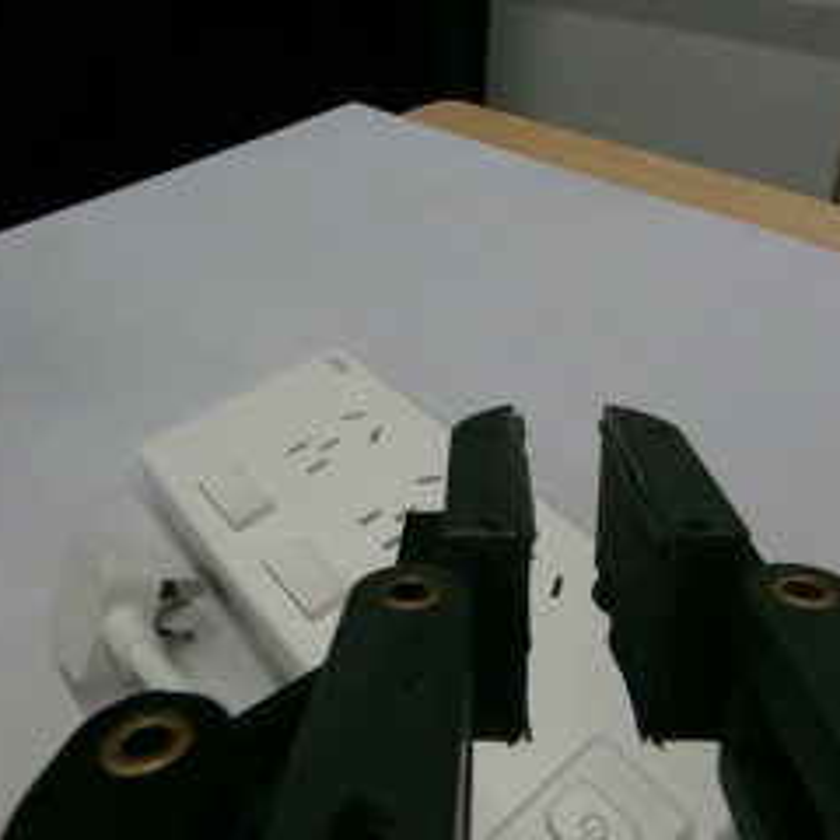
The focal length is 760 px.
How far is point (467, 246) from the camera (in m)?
0.409
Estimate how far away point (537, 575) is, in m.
0.213
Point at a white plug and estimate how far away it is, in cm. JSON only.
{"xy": [113, 589], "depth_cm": 20.0}
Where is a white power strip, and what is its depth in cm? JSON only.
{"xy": [295, 474], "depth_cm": 24.8}
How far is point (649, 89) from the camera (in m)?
1.439
